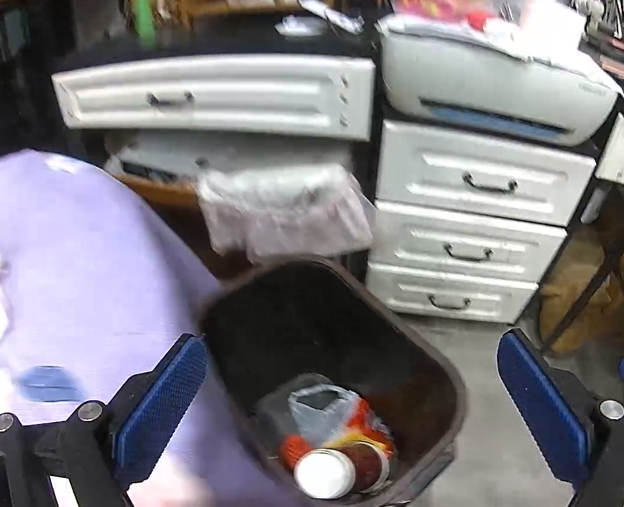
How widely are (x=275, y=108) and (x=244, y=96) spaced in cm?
6.4

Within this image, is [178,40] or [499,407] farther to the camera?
[499,407]

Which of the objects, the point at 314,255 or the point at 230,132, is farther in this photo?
the point at 230,132

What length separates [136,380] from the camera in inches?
3.36

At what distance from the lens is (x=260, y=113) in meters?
0.64

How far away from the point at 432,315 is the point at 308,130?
58.2 cm

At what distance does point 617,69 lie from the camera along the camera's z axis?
0.50 meters

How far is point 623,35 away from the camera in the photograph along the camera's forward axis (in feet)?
1.78

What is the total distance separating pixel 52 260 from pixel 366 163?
0.58 metres

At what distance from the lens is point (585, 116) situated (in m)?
0.45

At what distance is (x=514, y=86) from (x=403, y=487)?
54.9cm

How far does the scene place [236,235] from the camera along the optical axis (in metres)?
0.82

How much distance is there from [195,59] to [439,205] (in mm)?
557

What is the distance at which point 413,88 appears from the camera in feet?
1.71

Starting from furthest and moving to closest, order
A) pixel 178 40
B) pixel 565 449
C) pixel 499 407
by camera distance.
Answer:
pixel 499 407
pixel 178 40
pixel 565 449

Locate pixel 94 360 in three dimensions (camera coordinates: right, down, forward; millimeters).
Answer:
(-130, 64, 182)

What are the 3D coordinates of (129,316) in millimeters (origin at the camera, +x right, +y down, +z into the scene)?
(-114, 40, 205)

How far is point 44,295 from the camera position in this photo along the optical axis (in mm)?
214

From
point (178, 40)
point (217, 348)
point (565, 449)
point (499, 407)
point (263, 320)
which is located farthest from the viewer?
point (499, 407)

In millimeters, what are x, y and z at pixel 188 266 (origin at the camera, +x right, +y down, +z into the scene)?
(-157, 17, 445)

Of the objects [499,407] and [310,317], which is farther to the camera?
[499,407]

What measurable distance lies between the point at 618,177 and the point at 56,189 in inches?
36.34

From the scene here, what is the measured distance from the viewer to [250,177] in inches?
29.30
